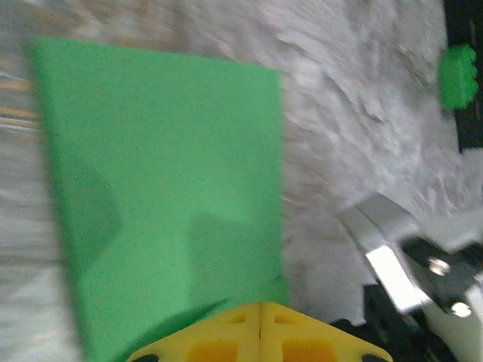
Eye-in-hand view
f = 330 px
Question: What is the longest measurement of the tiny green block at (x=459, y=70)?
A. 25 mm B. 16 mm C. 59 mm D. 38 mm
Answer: C

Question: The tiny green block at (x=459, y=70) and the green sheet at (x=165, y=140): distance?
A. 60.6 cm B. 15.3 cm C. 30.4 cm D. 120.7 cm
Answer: C

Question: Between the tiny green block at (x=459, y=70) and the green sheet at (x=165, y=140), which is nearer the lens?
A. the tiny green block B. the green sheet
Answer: B

